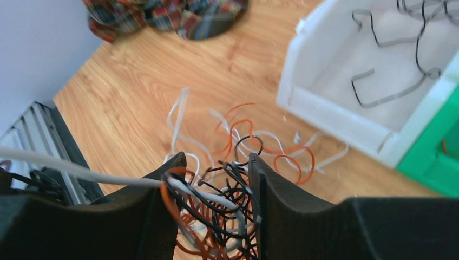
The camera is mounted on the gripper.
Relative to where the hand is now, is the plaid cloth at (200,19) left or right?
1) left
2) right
1)
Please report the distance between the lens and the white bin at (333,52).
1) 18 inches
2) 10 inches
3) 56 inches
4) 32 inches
2)
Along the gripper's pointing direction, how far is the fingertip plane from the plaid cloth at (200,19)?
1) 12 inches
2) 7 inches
1)
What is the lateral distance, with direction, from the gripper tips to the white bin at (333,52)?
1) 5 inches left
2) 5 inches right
2)
